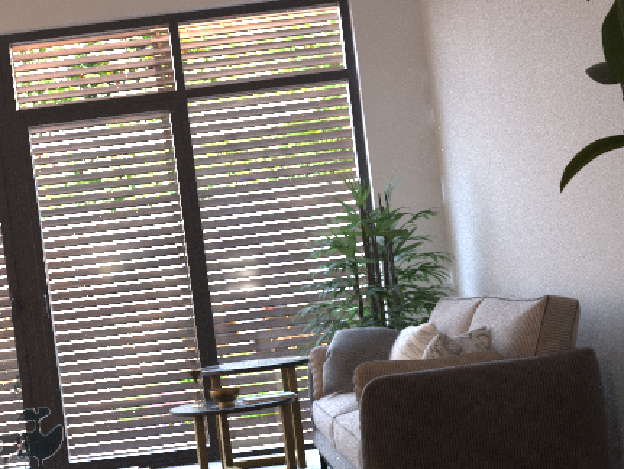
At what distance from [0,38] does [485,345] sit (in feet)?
14.2

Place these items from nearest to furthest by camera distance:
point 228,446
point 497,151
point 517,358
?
point 517,358 → point 497,151 → point 228,446

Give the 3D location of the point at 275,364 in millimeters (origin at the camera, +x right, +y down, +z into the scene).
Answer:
(-211, 756, 7471)

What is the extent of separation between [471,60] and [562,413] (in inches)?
111

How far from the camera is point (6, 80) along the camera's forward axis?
8.25 metres

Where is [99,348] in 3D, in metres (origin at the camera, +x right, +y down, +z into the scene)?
(-1.39, 0.74, 8.29)

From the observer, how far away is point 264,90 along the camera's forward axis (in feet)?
27.8

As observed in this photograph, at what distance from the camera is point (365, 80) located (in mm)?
8367

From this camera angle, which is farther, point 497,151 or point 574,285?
point 497,151

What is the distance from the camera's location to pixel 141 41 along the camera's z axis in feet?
27.6

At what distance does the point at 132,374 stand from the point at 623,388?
12.7 feet

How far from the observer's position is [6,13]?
8168 mm

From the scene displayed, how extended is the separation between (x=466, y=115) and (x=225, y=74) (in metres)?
1.78

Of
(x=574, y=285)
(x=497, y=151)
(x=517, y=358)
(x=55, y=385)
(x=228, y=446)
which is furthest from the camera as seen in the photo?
(x=55, y=385)

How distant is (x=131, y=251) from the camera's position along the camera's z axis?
835cm

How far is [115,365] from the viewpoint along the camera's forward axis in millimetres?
8295

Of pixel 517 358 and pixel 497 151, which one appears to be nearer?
pixel 517 358

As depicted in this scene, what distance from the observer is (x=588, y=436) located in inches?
196

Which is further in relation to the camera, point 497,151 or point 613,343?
point 497,151

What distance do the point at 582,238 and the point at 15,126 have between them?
13.5ft

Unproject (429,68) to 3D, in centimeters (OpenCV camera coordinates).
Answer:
(73, -104, 837)

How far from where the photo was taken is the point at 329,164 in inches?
334

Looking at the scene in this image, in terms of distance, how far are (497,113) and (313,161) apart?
1932 millimetres
